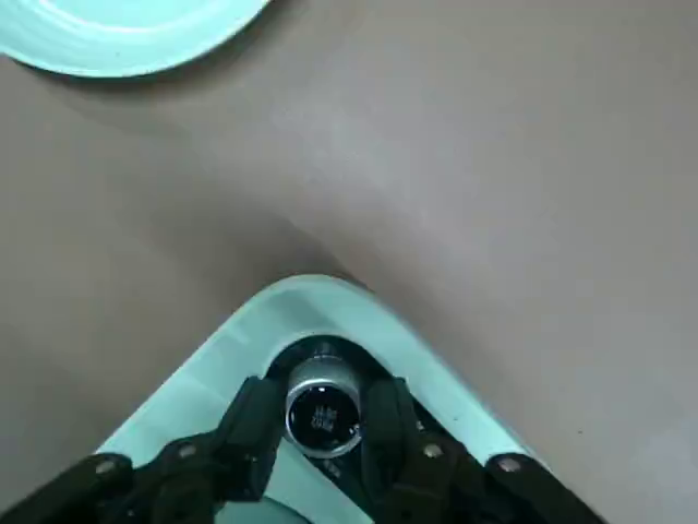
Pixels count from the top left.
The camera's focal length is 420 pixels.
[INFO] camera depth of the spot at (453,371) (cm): 18.1
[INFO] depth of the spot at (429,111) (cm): 21.1
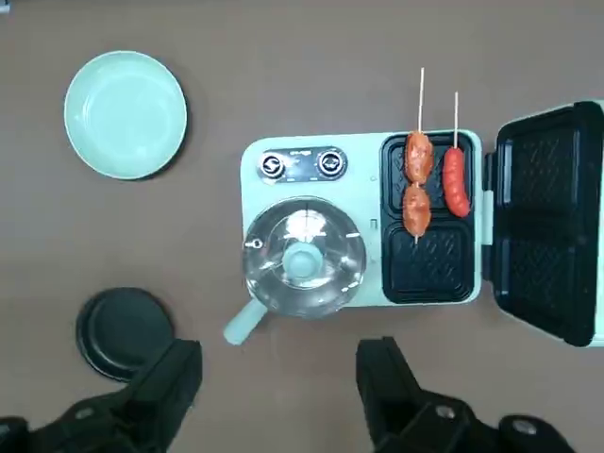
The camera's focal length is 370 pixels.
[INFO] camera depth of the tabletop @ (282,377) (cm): 62.7
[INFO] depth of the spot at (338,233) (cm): 47.6
